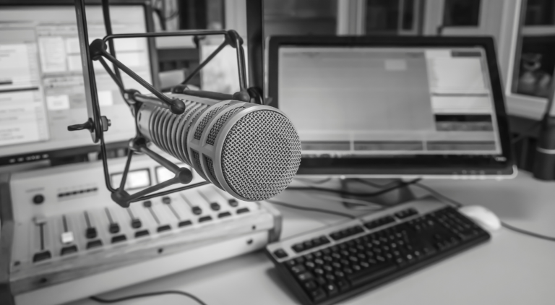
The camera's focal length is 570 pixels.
Tell me the actual length of the computer monitor at column 392, row 105. No need to be exact. Answer: about 487 millimetres
Where along the depth axis is the computer monitor at column 392, row 105, counting from the camera? No need to be exact. Answer: about 1155 millimetres
I'm trying to figure out if the black cable at column 502, row 222 or the keyboard key at column 371, row 274 is closer to the camera. Which? Answer: the keyboard key
I'd like to know the distance between the cable on desk at column 355, row 194 and the computer monitor at column 392, row 105. No need to be exact. Answer: about 210 millimetres
